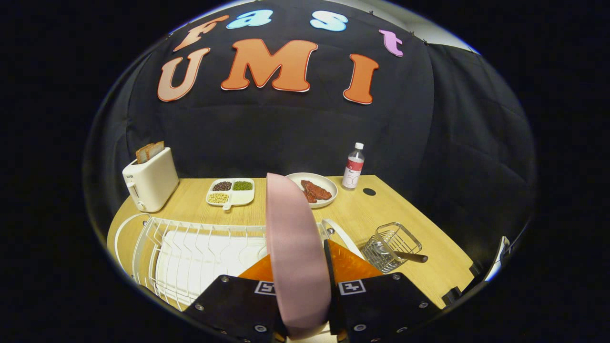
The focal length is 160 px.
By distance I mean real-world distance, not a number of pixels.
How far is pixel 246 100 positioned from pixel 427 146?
3.187ft

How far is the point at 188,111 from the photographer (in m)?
0.421

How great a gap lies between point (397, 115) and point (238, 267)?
0.898 m

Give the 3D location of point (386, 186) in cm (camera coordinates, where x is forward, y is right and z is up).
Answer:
(64.1, 34.7, -4.3)

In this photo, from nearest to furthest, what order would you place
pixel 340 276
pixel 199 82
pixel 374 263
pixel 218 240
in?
1. pixel 340 276
2. pixel 374 263
3. pixel 218 240
4. pixel 199 82

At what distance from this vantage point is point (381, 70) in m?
0.499

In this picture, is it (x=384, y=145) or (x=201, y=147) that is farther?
(x=384, y=145)

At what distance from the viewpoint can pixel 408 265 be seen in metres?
0.247

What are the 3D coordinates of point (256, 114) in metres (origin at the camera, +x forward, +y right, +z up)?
(0.514, -0.195, 0.272)

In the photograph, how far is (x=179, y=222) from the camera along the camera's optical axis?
0.214m

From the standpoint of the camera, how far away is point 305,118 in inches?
22.40

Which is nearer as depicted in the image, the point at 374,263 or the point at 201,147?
the point at 374,263

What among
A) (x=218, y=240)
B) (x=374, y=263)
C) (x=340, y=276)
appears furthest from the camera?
(x=218, y=240)

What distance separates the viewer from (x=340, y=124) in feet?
2.007

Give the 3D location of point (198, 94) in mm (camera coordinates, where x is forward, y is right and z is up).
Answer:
(400, -425, 369)

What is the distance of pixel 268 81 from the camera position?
1.493 ft

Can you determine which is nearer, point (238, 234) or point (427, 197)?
point (238, 234)

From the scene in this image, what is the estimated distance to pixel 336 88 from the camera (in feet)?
1.722

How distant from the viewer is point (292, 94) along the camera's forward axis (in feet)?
1.657

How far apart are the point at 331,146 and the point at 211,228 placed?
0.567 meters

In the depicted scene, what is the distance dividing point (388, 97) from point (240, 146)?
714mm

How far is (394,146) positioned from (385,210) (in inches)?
17.74

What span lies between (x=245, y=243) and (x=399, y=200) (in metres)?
0.544
